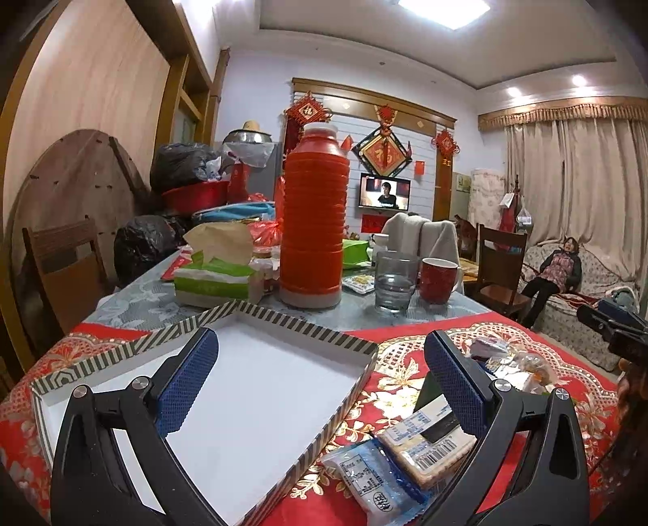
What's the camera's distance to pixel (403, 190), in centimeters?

roughly 317.5 centimeters

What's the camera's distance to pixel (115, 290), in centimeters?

roughly 76.7 centimeters

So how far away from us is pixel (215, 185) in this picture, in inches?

roughly 51.1 inches

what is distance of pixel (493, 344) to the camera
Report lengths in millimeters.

roughly 274 millimeters

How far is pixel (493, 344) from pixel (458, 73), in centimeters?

roughly 429.8 centimeters

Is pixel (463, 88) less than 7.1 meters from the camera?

yes

